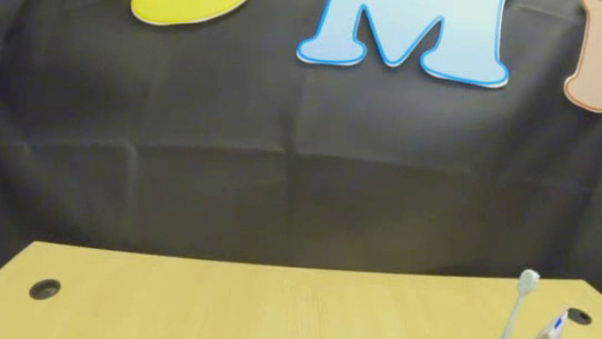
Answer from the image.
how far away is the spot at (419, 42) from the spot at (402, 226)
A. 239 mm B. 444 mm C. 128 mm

B

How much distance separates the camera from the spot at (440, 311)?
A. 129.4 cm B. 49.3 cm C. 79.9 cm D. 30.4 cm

B

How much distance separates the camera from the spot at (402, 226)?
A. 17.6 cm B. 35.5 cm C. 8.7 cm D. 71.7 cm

D

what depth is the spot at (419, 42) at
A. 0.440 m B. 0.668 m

B

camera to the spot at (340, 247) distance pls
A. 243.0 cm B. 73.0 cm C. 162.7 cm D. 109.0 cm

B

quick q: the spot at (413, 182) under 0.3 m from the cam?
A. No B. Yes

A

